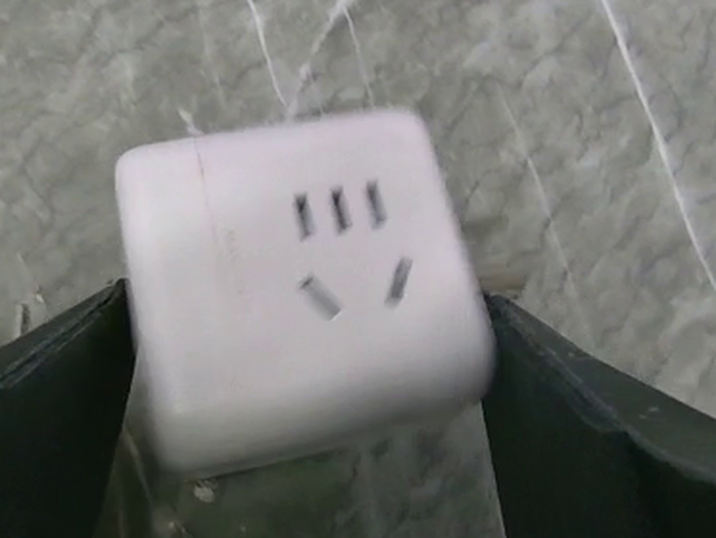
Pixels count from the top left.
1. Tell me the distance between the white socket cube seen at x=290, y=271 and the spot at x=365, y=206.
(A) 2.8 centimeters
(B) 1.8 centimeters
B
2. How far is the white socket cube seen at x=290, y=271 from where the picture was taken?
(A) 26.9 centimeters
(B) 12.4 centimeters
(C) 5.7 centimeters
B
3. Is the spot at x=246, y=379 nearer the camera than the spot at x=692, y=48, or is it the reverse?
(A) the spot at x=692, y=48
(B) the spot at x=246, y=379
B
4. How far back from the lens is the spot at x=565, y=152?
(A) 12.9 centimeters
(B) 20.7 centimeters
B
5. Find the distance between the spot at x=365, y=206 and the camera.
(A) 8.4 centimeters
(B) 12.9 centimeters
B
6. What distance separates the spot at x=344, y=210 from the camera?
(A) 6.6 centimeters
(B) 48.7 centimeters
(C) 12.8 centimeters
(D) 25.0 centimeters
C
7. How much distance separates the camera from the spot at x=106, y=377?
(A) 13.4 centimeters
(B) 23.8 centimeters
A
